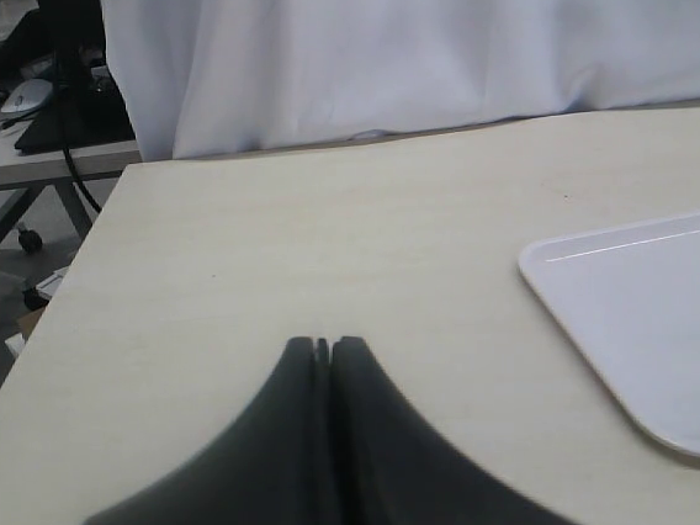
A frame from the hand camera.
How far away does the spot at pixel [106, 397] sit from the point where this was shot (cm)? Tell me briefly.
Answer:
That's 38.5 cm.
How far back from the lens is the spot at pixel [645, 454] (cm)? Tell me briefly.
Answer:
I'd estimate 30.6 cm.
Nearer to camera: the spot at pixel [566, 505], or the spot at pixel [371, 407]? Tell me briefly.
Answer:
The nearer one is the spot at pixel [371, 407].
